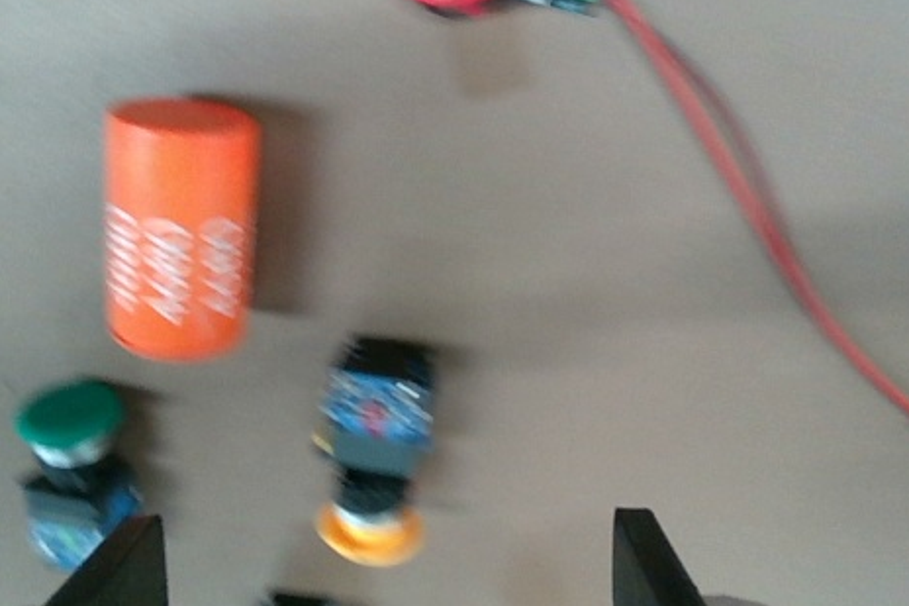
If the robot turned its wrist camera as little as possible so that the orange cylinder @ [181, 253] ended up dead centre, would it turn left or right?
Left
Turn the picture a full 360 degrees. Is the orange cylinder @ [181, 253] now to the right or left of the yellow-capped button @ [373, 459]?
Left
If a tape measure were stretched from the green-capped button @ [75, 459] to the yellow-capped button @ [373, 459], which way would it unroll in the image, right or left?
Right
Scanning this photo from bottom to top, which do you reach first, the orange cylinder @ [181, 253] or the green-capped button @ [75, 459]?
The green-capped button
Measured horizontally, which side edge of the photo is a shorter distance from the green-capped button @ [75, 459]: right or left?
Left
